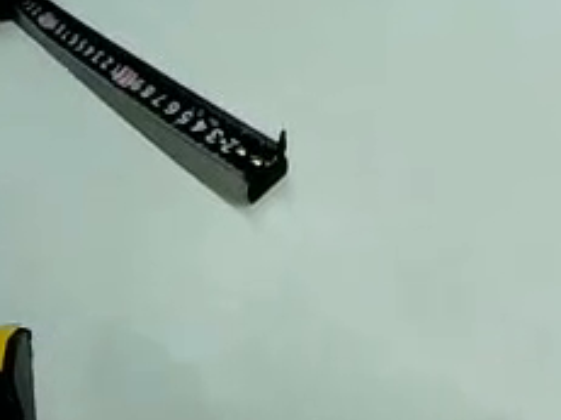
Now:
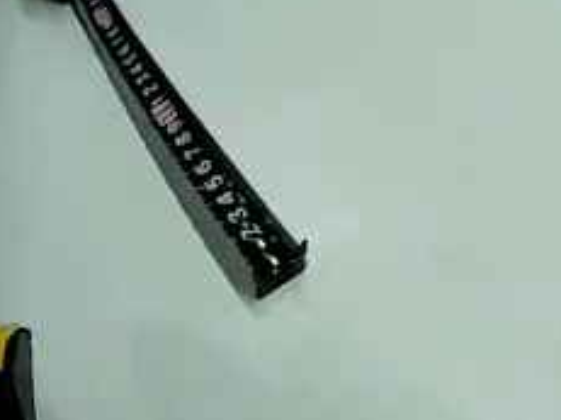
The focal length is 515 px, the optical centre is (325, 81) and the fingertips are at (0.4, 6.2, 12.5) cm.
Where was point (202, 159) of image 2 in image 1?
[170, 101]
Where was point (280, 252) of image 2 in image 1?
[262, 154]
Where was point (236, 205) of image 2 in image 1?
[211, 128]
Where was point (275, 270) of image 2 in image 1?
[261, 169]
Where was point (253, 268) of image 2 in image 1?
[241, 171]
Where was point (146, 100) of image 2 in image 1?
[105, 72]
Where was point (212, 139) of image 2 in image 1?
[177, 84]
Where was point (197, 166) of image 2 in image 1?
[167, 108]
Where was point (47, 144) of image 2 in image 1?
[15, 129]
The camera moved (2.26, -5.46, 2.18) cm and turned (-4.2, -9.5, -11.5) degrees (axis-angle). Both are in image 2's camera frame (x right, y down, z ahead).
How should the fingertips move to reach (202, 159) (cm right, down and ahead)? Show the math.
Same point in image 1: (170, 101)
Lens distortion: small
With the camera's turn undone = (170, 101) rotated by (4.2, 9.5, 11.5) degrees = (262, 41)
Disparity in y = 41 − 159 = -118 px
Pixels from centre = 41 − 81 = -40 px
Depth = (focal length × move down − pixels from centre × move ahead) ÷ disparity = (515 × (-5.46) − (-40) × 2.18) ÷ (-118) = (-2811.9 − (-87.2)) ÷ (-118) = -2724.7 ÷ (-118) = 23.1 cm
Right of the camera = (x − centre x) × depth ÷ focal length = (202 − 325) × 23.1 ÷ 515 = -5.5 cm
Down from the camera = (y − centre y) × depth ÷ focal length = (159 − 81) × 23.1 ÷ 515 = 3.5 cm
Offset = (right, down, depth) − fingertips = (-5.5, 3.5, 23.1) − (0.4, 6.2, 12.5) = (-5.9, -2.7, 10.6) cm
Between the fingers? no
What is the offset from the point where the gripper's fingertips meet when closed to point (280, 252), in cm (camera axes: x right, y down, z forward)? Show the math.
Same point in image 1: (262, 154)
Lens distortion: small
With the camera's turn undone = (262, 154) rotated by (4.2, 9.5, 11.5) degrees = (338, 110)
Disparity in y = 110 − 252 = -142 px
Pixels from centre = 110 − 81 = 29 px
Depth = (focal length × move down − pixels from centre × move ahead) ÷ disparity = (515 × (-5.46) − 29 × 2.18) ÷ (-142) = (-2811.9 − 63.22) ÷ (-142) = -2875.12 ÷ (-142) = 20.2 cm
Right of the camera ≈ -1.8 cm
Down from the camera ≈ 7.0 cm
Offset = (right, down, depth) − fingertips = (-1.8, 7.0, 20.2) − (0.4, 6.2, 12.5) = (-2.2, 0.8, 7.7) cm
Between the fingers? no
